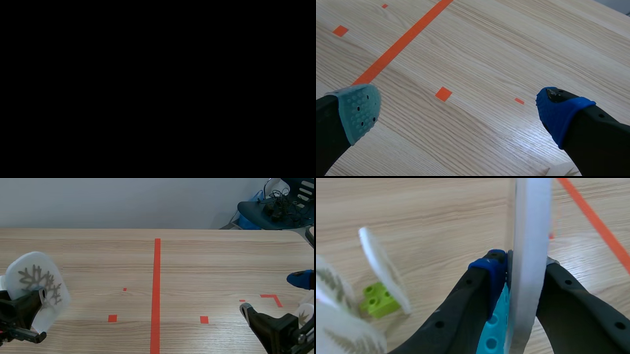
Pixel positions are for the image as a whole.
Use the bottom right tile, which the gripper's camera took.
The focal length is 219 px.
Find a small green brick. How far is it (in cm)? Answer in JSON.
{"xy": [381, 299], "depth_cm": 21.4}
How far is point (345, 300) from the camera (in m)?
0.20
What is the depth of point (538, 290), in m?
0.09
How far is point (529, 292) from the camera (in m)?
0.09
